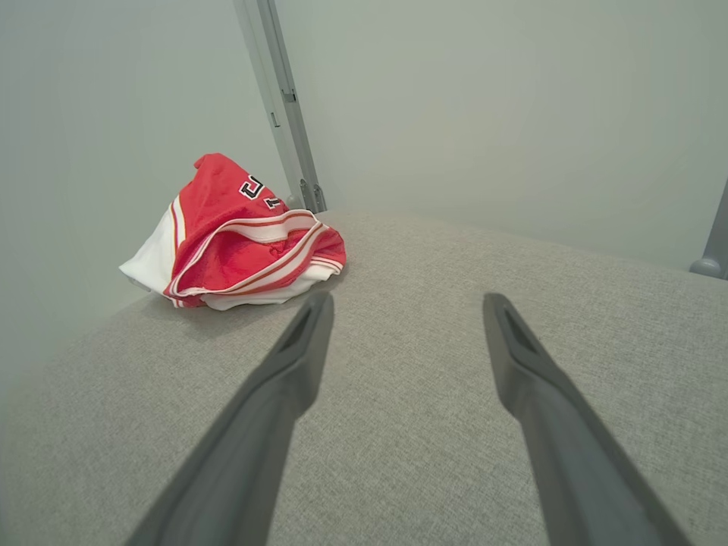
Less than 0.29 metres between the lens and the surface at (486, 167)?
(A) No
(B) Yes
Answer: A
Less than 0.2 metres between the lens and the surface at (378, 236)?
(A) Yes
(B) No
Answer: B
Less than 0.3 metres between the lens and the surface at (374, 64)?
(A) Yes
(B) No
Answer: B
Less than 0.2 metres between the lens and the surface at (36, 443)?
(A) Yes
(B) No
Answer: B
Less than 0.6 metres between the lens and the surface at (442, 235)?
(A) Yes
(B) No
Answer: A
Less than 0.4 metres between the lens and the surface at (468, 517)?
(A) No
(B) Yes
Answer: B
